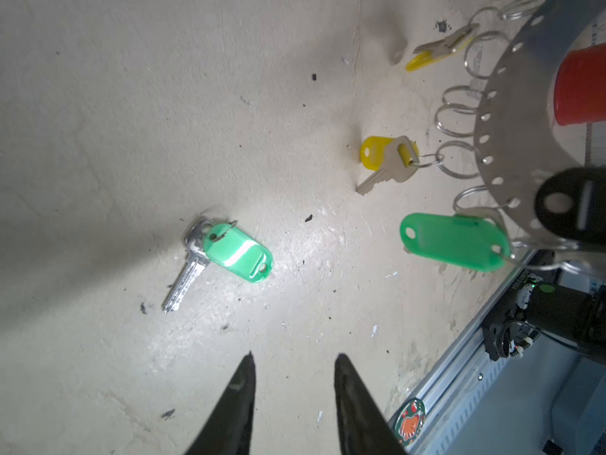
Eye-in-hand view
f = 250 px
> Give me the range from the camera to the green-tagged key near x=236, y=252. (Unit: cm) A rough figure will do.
Its depth is about 15 cm.
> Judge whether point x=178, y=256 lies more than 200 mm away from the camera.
no
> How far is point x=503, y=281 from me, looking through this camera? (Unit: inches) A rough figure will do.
The depth is 14 in.
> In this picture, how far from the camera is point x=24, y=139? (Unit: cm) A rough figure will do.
The camera is 10 cm from point x=24, y=139.
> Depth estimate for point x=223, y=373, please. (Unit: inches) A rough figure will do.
That's 6 in.
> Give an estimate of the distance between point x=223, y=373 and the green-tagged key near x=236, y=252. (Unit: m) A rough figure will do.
It's about 0.08 m.
